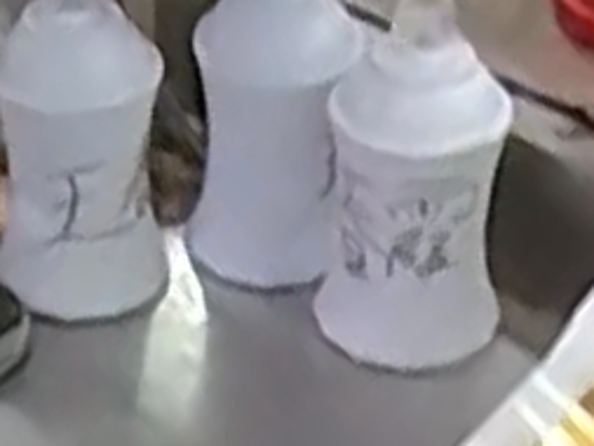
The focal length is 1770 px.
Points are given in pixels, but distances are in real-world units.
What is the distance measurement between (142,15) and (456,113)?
0.163m

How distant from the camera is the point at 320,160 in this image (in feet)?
1.966

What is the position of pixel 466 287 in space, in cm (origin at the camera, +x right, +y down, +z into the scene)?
(5.4, 2.1, 58.0)

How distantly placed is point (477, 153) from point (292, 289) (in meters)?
0.101

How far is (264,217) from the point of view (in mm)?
618

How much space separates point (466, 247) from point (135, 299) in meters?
0.115

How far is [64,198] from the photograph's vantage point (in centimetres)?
58.2

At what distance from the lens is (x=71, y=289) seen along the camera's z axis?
0.594 meters

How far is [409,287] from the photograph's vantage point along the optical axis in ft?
1.890

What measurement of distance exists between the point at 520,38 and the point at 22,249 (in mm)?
226

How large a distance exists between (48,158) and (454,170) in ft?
0.432

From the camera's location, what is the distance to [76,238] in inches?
23.16

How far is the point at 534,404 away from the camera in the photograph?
0.450 meters

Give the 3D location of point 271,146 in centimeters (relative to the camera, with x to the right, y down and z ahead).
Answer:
(-0.9, -2.6, 60.2)

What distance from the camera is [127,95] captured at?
57.5 centimetres

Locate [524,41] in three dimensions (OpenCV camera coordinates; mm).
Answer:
(87, -70, 701)

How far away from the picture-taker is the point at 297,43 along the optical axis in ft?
1.919

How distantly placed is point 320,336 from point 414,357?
0.041 meters
